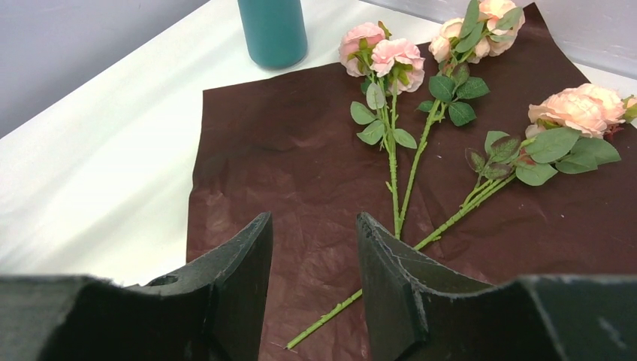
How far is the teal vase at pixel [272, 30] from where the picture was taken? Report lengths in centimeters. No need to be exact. Approximately 46 centimeters.
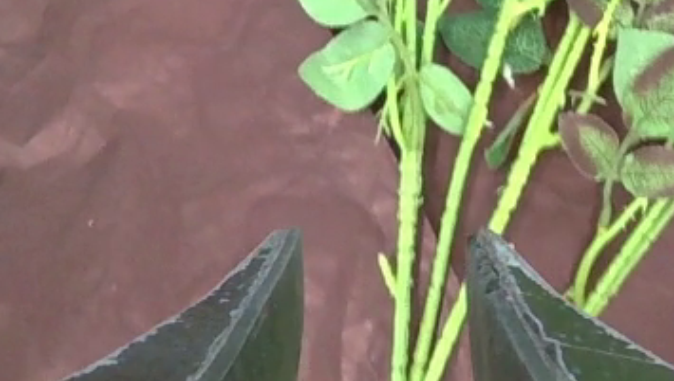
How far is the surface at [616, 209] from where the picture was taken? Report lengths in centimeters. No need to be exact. Approximately 29 centimeters.
